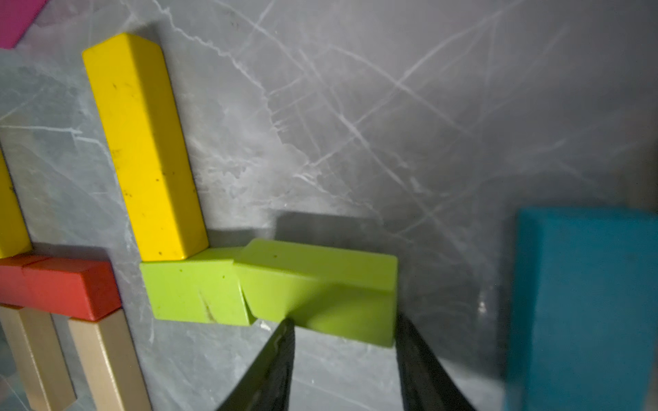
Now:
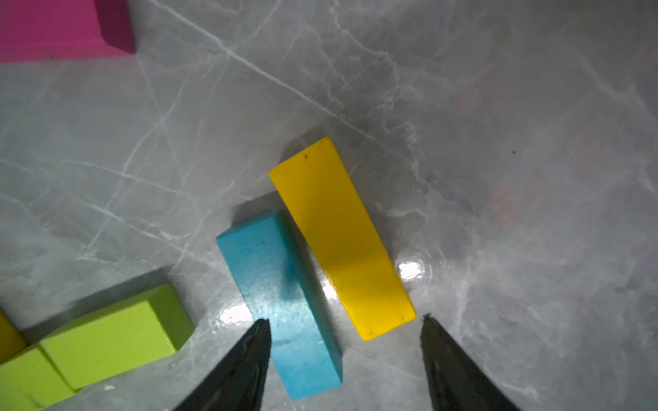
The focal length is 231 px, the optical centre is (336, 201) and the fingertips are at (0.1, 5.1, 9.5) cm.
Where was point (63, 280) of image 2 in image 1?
[269, 193]
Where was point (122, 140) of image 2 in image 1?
[422, 30]
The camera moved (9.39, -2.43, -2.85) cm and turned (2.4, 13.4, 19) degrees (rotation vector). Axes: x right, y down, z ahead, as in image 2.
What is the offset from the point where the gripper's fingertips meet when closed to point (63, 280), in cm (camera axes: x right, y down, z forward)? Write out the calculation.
Same point in image 1: (269, 193)
Lens distortion: small
Corrected for the turn = (269, 193) rotated by (-2.4, -13.4, -19) degrees = (209, 236)
Parallax in x = 209 − 63 = 146 px
Pixels from centre = 209 − 336 = -127 px
Depth = (focal length × move right − pixels from centre × move ahead) ÷ parallax = (231 × 9.39 − (-127) × (-2.85)) ÷ 146 = (2169.09 − 361.95) ÷ 146 = 1807.14 ÷ 146 = 12.4 cm
Right of the camera ≈ -14.7 cm
Down from the camera ≈ 4.0 cm
From the fingertips = (right, down, depth) − fingertips = (-14.7, 4.0, 12.4) − (0.1, 5.1, 9.5) = (-14.8, -1.1, 2.9) cm
Would the fingertips close on that exact spot? no
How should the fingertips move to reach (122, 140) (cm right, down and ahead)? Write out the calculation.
Same point in image 1: (422, 30)
Lens distortion: small
Corrected for the turn = (422, 30) rotated by (-2.4, -13.4, -19) degrees = (310, 40)
Parallax in x = 310 − 122 = 188 px
Pixels from centre = 310 − 336 = -26 px
Depth = (focal length × move right − pixels from centre × move ahead) ÷ parallax = (231 × 9.39 − (-26) × (-2.85)) ÷ 188 = (2169.09 − 74.1) ÷ 188 = 2094.99 ÷ 188 = 11.1 cm
Right of the camera ≈ -10.4 cm
Down from the camera ≈ -2.7 cm
From the fingertips = (right, down, depth) − fingertips = (-10.4, -2.7, 11.1) − (0.1, 5.1, 9.5) = (-10.5, -7.8, 1.6) cm
Would the fingertips close on that exact spot? no
